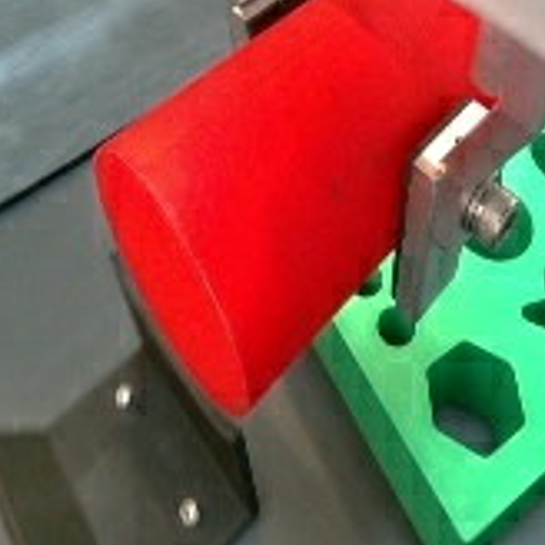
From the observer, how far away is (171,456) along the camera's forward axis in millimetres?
311

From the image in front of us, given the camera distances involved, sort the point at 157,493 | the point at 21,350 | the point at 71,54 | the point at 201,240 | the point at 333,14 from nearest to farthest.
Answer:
the point at 201,240 < the point at 333,14 < the point at 157,493 < the point at 21,350 < the point at 71,54

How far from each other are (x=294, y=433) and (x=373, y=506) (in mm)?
60

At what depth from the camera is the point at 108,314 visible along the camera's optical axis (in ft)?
1.245

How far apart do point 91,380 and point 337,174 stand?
0.909 ft

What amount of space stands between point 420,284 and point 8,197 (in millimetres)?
396

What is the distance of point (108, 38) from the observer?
473mm

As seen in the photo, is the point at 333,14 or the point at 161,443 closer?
the point at 333,14

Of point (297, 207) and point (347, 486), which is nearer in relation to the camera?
point (297, 207)

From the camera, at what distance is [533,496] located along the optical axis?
0.855 ft

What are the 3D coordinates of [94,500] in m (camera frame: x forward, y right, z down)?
(0.303, -0.102, 0.098)

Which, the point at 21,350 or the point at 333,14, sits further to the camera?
the point at 21,350

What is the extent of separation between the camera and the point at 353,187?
0.123 m

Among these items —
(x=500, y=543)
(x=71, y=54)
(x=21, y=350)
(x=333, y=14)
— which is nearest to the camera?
(x=333, y=14)

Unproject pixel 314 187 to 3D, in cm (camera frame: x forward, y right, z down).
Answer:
(11.9, 1.0, -1.4)

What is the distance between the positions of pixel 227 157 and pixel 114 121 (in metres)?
0.385

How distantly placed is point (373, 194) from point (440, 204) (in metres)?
0.017

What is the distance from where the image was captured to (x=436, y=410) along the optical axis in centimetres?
31.3

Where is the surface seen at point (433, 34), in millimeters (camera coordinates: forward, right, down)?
(134, 42, -47)

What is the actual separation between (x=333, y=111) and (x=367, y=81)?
1.2 centimetres

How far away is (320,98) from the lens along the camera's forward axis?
12.3 cm

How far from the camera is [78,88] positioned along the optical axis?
46.1 centimetres

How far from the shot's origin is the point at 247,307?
11.2cm
